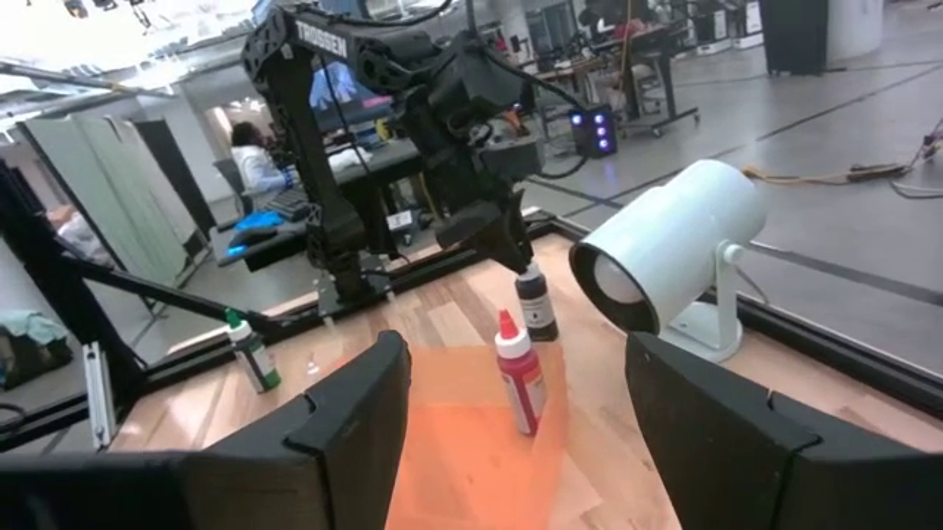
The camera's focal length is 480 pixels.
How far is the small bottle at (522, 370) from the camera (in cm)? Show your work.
Physical size ≈ 3.2 cm
Edges: (503, 376), (540, 365)
Size in pixels = √((540 − 503)² + (376 − 365)²) = 39 px
Distance from the camera = focal length × physical size ÷ size in pixels = 480 × 3.2 ÷ 39 = 39.4 cm
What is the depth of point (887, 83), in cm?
391.9
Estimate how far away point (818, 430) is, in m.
0.06
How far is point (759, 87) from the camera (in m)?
4.95
